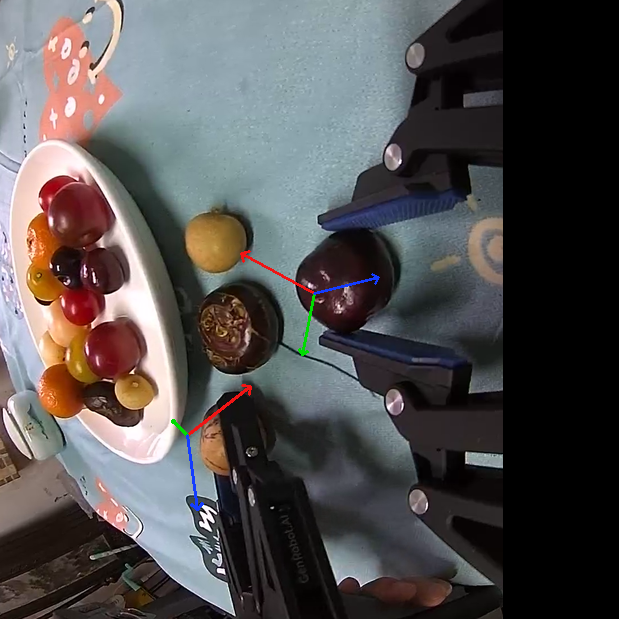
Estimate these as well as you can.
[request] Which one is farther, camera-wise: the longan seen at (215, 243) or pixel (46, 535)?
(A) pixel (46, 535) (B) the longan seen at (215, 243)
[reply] A
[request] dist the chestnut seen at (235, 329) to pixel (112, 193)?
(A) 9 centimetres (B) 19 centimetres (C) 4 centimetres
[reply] A
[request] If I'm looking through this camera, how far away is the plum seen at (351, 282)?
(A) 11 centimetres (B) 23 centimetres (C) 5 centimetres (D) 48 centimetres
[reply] A
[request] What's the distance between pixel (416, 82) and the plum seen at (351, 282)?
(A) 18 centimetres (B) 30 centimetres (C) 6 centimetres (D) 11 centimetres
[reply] C
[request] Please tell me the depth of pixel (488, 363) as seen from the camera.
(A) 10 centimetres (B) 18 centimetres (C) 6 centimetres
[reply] A
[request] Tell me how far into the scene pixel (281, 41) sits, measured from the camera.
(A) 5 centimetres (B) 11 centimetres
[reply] B
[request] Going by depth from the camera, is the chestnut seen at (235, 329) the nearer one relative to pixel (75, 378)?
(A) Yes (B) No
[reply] A
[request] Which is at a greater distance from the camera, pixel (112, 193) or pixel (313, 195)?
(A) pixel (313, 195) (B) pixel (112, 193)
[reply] B
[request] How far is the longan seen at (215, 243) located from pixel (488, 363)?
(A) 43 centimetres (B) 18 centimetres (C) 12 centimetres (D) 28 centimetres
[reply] C
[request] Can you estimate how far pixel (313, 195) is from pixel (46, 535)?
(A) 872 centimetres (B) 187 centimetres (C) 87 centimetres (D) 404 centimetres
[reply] B
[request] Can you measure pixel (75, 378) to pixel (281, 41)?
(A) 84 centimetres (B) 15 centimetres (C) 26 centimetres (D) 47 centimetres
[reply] C
